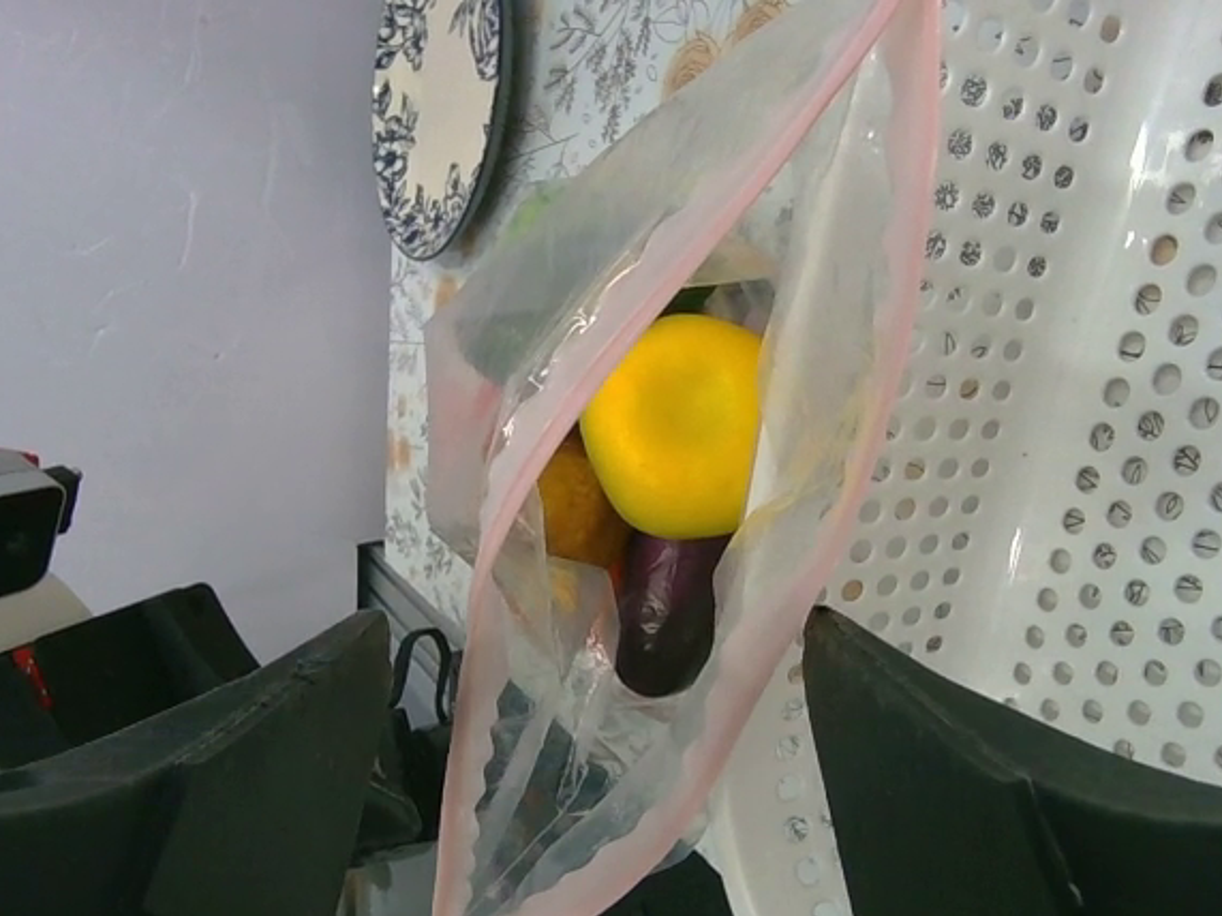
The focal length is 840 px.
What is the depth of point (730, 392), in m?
0.262
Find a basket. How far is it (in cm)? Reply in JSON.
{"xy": [1077, 508], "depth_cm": 22.8}
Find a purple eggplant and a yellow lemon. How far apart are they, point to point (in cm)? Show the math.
Purple eggplant: pixel (668, 611), depth: about 31.6 cm
Yellow lemon: pixel (673, 422), depth: about 26.4 cm
Gap in the image plane: about 6.4 cm
Depth gap = 31.6 - 26.4 = 5.2 cm
Total distance = sqrt(gap in the image plane^2 + depth gap^2) = sqrt(6.4^2 + 5.2^2) = 8.2 cm
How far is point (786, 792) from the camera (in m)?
0.241
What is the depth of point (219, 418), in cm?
67.8
